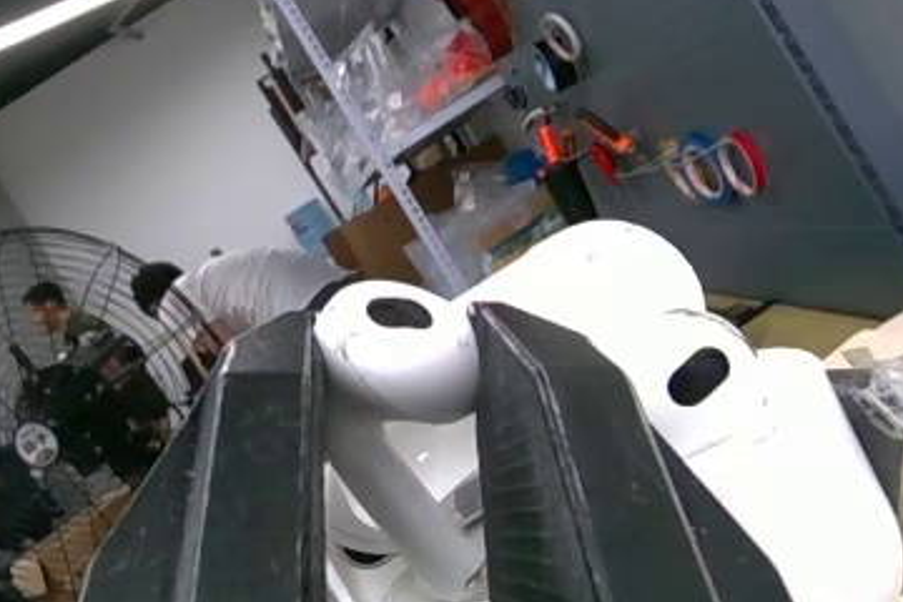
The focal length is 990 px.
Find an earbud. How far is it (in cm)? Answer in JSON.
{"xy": [395, 349], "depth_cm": 9.7}
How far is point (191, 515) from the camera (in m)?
0.07
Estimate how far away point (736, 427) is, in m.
0.11
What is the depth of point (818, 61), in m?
1.00
